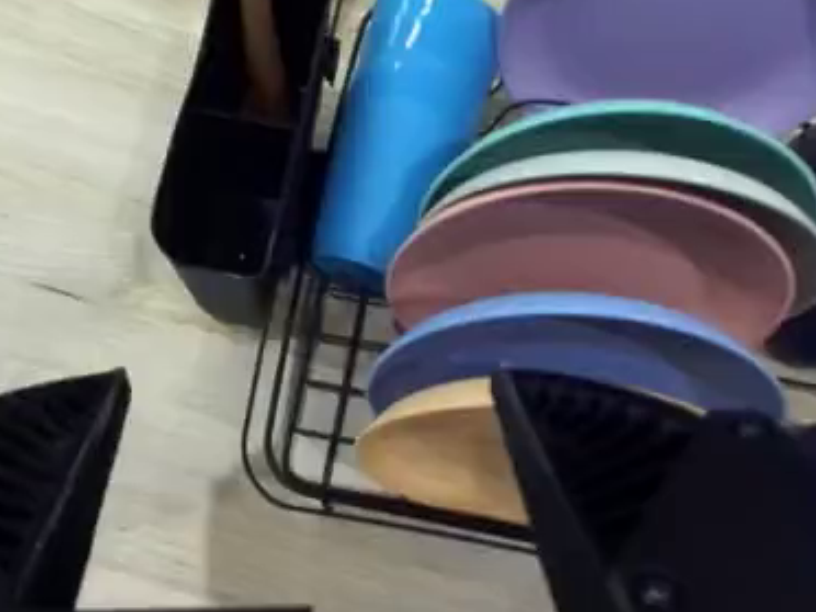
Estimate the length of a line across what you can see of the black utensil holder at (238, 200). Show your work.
Physical size ≈ 5.9 cm
Opposite edges: (178, 121), (307, 155)
Size in the image = √((307 − 178)² + (155 − 121)²) = 133 px
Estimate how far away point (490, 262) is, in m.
0.388
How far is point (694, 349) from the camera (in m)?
0.314
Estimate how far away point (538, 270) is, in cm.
38.7
